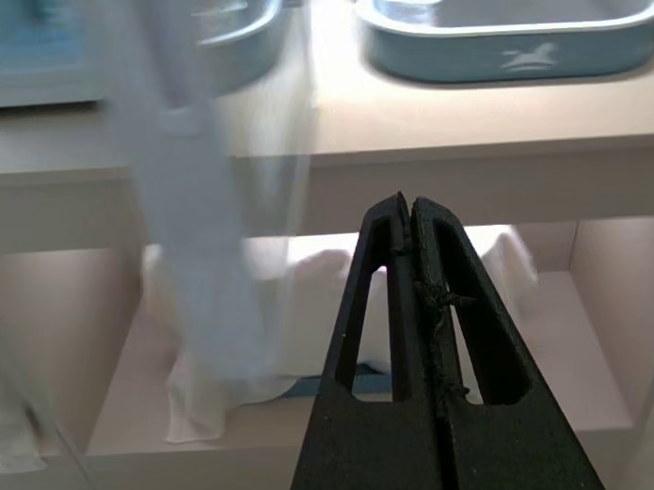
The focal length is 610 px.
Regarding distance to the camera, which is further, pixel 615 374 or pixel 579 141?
pixel 615 374

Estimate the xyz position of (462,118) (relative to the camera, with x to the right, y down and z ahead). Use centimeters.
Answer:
(13.6, -12.6, 60.6)

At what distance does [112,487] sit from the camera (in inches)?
38.61

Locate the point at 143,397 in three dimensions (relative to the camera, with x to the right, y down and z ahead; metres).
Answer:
(-0.294, 0.246, 0.995)

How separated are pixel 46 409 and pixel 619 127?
0.80 metres

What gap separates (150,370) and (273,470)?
0.880 feet

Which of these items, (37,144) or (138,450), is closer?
(37,144)

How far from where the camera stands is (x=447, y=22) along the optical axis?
2.701ft

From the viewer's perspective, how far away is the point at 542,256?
1113 mm

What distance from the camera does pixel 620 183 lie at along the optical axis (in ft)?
1.95

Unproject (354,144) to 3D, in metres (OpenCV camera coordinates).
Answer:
(0.026, -0.096, 0.585)

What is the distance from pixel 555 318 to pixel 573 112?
0.54 m

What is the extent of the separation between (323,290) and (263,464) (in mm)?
299

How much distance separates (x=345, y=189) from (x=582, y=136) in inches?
9.01

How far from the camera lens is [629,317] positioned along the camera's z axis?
86.5 centimetres

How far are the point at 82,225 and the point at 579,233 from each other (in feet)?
2.64

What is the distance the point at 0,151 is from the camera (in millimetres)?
626

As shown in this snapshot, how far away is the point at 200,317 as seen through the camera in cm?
31.2

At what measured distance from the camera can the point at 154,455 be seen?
3.026 ft

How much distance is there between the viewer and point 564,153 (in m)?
0.57

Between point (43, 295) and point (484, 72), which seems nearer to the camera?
point (484, 72)
